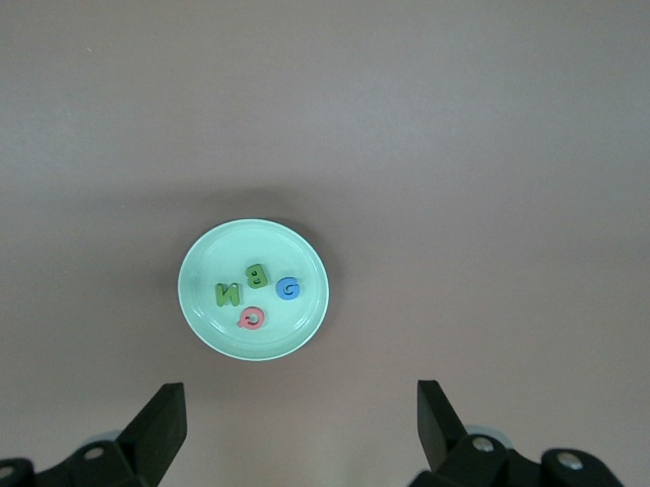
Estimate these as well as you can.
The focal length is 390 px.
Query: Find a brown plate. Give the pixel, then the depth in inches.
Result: not in view
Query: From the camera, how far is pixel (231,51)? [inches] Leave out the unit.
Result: 18.7
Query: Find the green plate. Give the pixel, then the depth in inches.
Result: (203,309), 21.1 inches
